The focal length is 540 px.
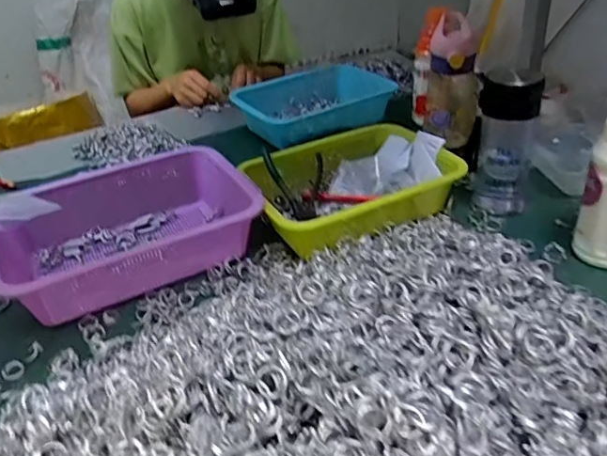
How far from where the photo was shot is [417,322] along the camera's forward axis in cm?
40.9

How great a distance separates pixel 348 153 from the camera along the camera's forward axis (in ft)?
2.825

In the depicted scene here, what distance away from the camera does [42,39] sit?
5.222 feet

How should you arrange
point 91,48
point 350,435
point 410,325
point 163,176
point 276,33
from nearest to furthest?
point 350,435 < point 410,325 < point 163,176 < point 276,33 < point 91,48

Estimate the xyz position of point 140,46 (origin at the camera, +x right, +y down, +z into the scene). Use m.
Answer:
(-0.358, -0.398, 1.181)

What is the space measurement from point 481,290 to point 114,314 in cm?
39.0

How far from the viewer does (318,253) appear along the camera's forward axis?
62.0cm

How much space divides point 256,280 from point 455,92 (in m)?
0.522

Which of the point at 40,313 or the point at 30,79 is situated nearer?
the point at 40,313

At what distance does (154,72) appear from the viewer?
1231 mm

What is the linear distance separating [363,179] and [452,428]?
43.4 centimetres

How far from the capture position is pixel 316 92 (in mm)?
1077

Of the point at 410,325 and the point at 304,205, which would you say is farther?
the point at 304,205

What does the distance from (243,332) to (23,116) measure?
1.292m

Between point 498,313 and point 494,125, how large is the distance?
311 mm

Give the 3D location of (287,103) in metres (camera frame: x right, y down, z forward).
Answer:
(-0.032, -0.242, 1.048)

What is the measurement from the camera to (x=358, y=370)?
0.383 meters

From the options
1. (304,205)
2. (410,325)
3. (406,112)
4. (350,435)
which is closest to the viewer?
(350,435)

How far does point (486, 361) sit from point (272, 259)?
1.057ft

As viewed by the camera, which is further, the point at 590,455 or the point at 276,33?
the point at 276,33

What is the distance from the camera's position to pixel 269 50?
132.7 centimetres

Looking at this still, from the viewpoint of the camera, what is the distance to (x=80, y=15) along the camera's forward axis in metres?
1.571

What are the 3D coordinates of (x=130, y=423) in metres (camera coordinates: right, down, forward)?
(-0.114, 0.128, 0.352)
